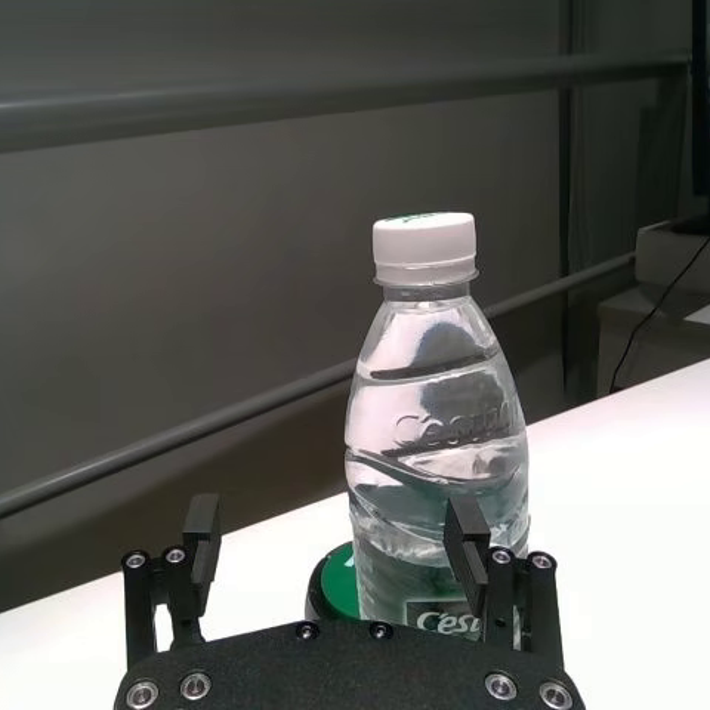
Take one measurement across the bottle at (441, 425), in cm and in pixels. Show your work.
Physical span ~ 5.6 cm
Opposite edges: (346, 425), (524, 425)
Span in pixels = 524 - 346 = 178 px
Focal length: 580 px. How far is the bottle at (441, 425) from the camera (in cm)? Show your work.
Distance from the camera = focal length * physical span / span in pixels = 580 * 5.6 / 178 = 18.2 cm
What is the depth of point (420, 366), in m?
0.170
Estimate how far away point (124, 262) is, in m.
0.771
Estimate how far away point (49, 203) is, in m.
0.706
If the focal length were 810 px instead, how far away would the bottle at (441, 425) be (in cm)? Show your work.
Distance from the camera = focal length * physical span / span in pixels = 810 * 5.6 / 178 = 25.5 cm
